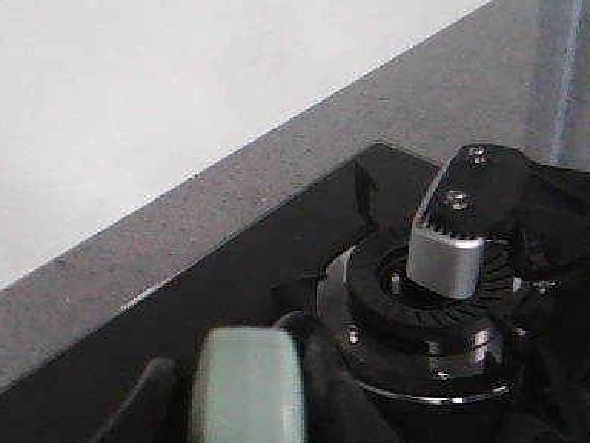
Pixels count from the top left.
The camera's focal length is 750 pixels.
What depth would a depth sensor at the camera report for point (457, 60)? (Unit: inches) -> Maybe 34 inches.
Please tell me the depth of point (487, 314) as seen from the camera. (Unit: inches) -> Around 19 inches.
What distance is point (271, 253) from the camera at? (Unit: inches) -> Somewhere near 24 inches.
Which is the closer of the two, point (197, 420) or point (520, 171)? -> Point (197, 420), it seems.
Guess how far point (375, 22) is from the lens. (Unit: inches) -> Point (375, 22) sits about 32 inches away.
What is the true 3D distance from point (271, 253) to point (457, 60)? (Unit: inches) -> Looks like 15 inches.
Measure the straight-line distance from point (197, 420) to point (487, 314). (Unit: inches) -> About 16 inches, straight-line.
